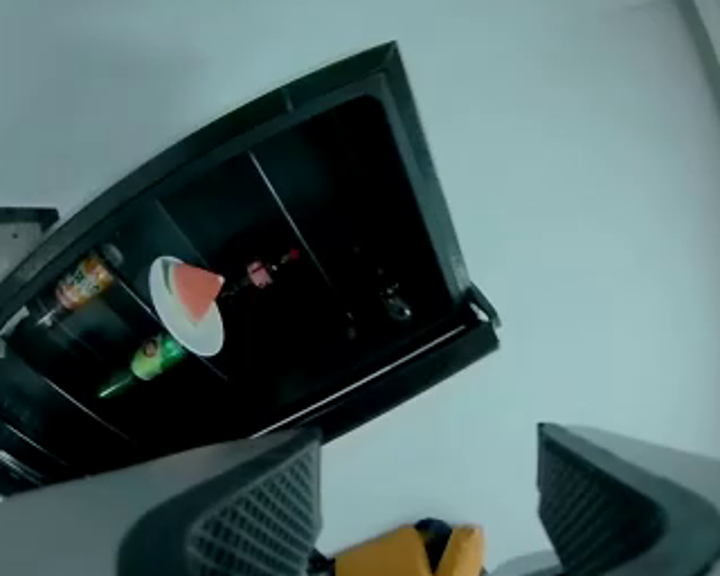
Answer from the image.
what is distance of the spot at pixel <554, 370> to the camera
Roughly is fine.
109 cm

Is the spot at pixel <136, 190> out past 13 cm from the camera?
Yes

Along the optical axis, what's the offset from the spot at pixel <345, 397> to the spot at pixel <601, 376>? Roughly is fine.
65 cm

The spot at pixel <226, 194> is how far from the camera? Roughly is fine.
56 cm

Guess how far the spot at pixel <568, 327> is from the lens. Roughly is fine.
105 cm

